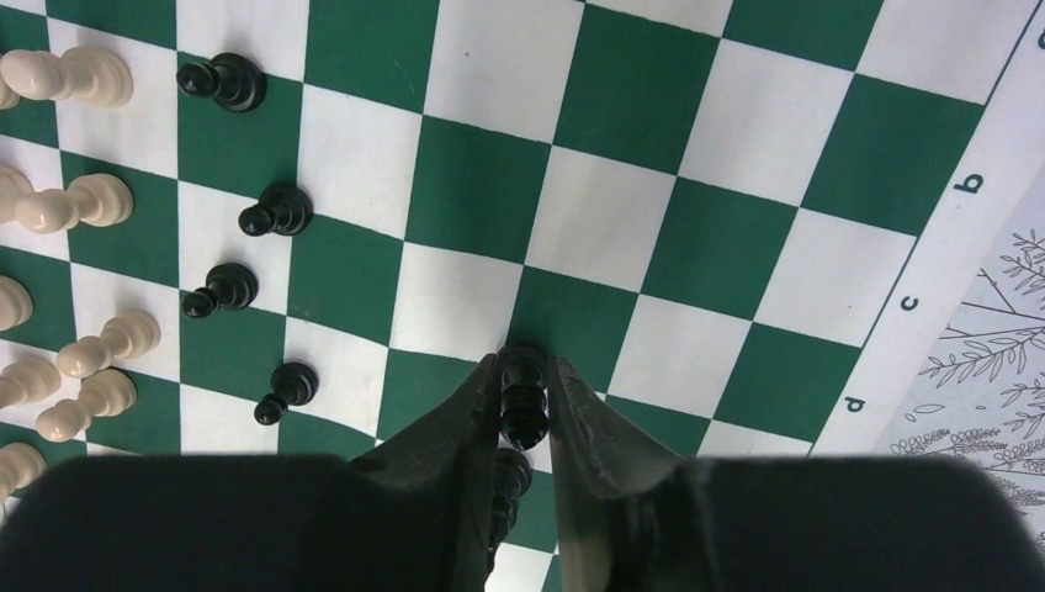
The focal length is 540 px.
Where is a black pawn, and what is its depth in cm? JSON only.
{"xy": [229, 290], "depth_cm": 16.6}
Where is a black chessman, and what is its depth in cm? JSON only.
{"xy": [227, 79], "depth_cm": 14.3}
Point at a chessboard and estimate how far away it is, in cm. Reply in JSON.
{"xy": [684, 190], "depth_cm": 15.4}
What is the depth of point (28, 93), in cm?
13.1
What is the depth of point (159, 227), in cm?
16.9
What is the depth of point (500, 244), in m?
0.163
